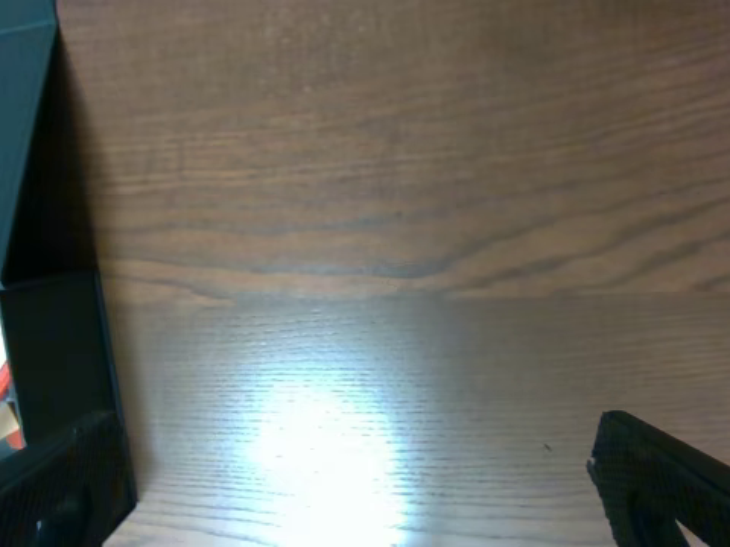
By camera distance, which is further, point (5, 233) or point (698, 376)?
point (698, 376)

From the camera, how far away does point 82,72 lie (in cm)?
32.0

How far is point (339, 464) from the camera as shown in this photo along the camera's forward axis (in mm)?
336

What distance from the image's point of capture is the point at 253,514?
0.350m

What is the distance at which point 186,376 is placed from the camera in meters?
0.342

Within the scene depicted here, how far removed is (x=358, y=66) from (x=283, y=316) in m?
0.165

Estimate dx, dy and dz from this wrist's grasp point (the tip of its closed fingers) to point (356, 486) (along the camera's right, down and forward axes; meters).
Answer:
(-0.004, 0.111, 0.242)

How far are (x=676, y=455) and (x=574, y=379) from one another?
247 mm

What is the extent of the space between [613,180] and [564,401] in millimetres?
138

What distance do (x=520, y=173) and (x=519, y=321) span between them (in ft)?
0.294

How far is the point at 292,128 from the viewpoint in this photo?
0.308 m

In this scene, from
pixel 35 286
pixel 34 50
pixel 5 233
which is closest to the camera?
pixel 5 233

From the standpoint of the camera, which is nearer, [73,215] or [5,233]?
[5,233]

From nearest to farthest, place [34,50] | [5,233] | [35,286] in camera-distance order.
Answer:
[5,233], [35,286], [34,50]

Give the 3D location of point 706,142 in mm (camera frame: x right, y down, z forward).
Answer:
(192, -74, 279)

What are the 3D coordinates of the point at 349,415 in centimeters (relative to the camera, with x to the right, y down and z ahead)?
(-1.1, 9.5, 33.0)

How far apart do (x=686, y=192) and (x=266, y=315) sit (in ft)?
0.866

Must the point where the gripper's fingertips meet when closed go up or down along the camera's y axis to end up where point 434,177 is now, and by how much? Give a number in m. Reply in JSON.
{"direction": "up", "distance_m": 0.093}

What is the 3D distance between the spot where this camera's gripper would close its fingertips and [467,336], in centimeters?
22.7

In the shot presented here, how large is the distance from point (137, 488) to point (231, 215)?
0.714 ft

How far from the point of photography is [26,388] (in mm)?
273

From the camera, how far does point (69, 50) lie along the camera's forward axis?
0.319 metres

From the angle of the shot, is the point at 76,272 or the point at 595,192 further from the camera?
the point at 76,272

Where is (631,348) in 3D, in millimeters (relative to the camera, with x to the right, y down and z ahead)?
(161, 45, 300)

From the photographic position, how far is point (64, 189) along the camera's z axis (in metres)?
0.334

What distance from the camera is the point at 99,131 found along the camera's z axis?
1.066 ft

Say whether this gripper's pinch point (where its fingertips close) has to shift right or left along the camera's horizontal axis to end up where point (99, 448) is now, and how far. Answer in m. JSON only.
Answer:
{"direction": "left", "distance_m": 0.044}
